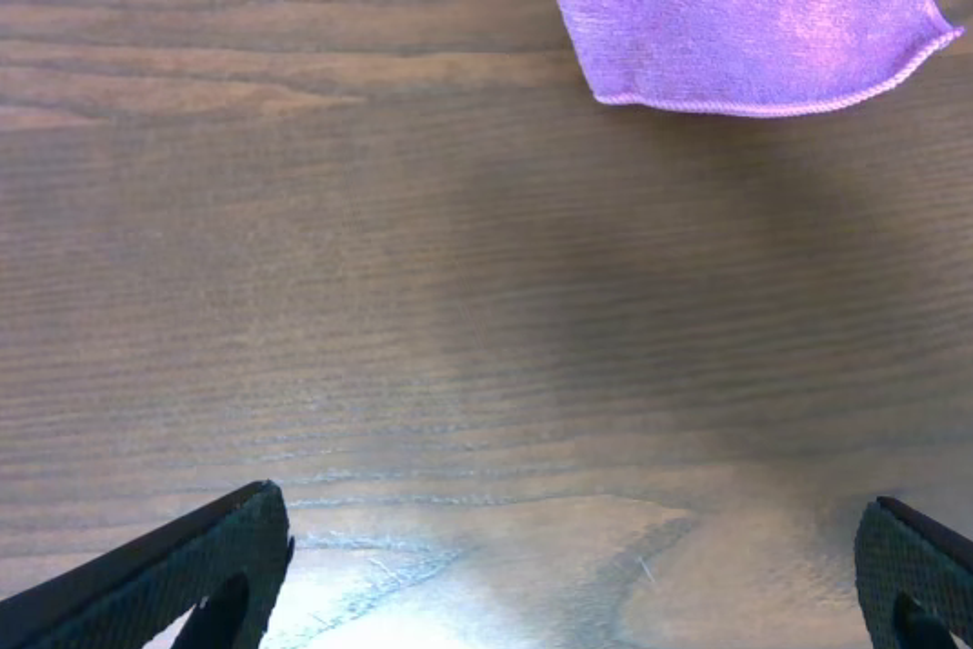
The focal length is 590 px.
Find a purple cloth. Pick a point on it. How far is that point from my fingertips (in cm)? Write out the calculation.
Where the fingertips would meet: at (568, 541), depth ≈ 9.5 cm
Purple cloth: at (742, 57), depth ≈ 23.5 cm
Forward = object depth - fingertip depth = 23.5 - 9.5 = 14.0 cm
Right of the fingertips ≈ 6.9 cm
Down from the fingertips ≈ -14.2 cm
Total distance = √(forward² + right² + down²) = √(14.0² + 6.9² + (-14.2)²) = 21.1 cm
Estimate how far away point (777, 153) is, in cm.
24.7
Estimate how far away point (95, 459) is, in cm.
20.8
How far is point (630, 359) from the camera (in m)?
0.225
